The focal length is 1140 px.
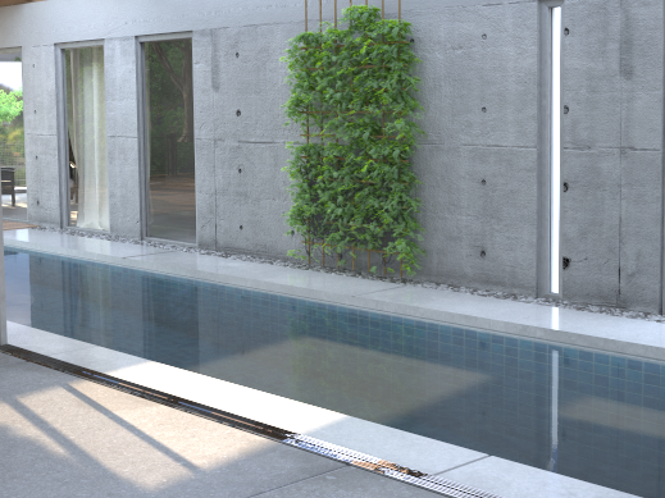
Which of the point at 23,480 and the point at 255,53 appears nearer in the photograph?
the point at 23,480

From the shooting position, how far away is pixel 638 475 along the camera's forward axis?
18.3 feet

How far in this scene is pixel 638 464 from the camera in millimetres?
5760

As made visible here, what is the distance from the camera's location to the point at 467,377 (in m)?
7.43

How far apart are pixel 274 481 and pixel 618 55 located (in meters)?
5.18

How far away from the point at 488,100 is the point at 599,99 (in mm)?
1052

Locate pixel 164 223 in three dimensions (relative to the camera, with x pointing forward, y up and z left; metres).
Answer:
(13.44, 0.30, 2.00)

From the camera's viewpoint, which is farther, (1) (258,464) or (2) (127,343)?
(2) (127,343)

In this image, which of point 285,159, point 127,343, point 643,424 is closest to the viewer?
point 643,424

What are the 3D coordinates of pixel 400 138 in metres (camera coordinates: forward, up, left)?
(10.30, 0.99, -0.60)

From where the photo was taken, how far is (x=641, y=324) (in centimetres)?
870

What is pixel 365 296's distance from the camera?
988 centimetres

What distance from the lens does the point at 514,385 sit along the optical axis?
7219 mm

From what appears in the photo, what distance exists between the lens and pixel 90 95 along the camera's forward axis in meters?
14.3

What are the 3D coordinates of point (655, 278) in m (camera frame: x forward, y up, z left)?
(9.02, -0.22, -2.45)

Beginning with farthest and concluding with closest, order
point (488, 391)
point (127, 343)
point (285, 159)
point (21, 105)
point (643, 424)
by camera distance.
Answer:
point (21, 105) > point (285, 159) > point (127, 343) > point (488, 391) > point (643, 424)

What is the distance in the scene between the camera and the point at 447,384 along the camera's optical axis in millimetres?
7241

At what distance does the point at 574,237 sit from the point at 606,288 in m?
0.48

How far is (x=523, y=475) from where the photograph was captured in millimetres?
5388

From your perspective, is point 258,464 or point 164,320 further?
point 164,320

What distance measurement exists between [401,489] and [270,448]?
83 cm

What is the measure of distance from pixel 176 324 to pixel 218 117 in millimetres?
3933

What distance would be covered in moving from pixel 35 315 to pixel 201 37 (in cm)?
434
